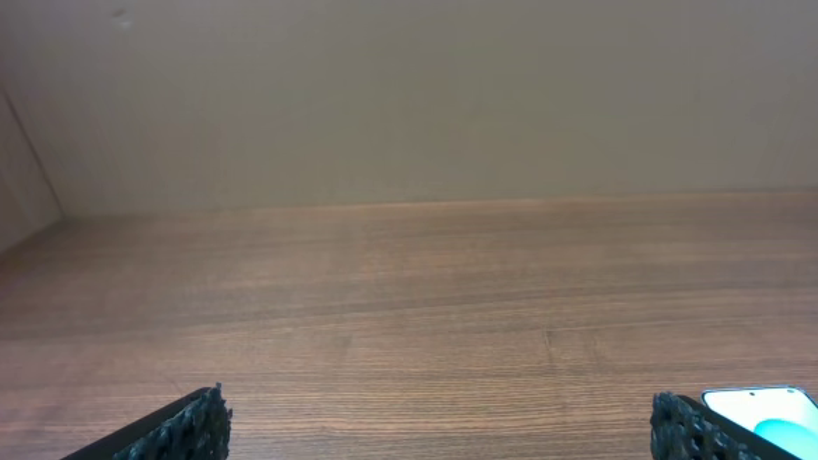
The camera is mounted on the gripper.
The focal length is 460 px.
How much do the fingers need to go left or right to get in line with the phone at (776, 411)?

Right by 0.212 metres

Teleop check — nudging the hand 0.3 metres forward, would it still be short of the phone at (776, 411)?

No

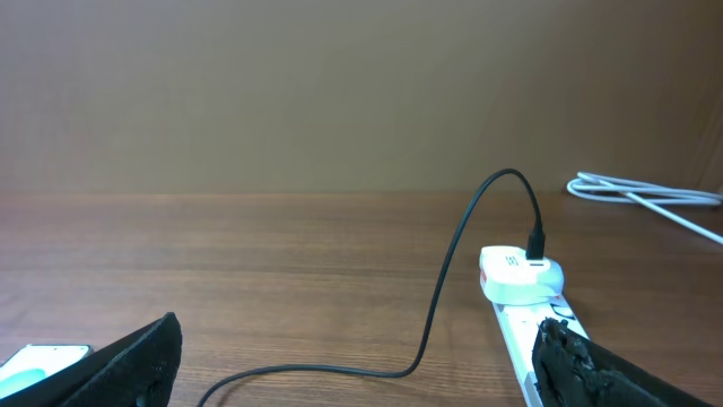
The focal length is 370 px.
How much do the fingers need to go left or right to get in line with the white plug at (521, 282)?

Right by 0.141 metres

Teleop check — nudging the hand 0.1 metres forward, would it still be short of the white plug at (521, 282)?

Yes

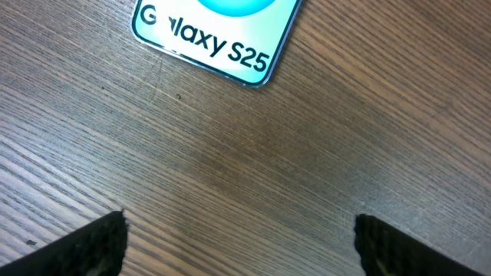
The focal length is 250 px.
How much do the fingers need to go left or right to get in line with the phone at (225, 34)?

Left by 0.009 metres

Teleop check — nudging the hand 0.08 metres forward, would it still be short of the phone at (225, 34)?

No

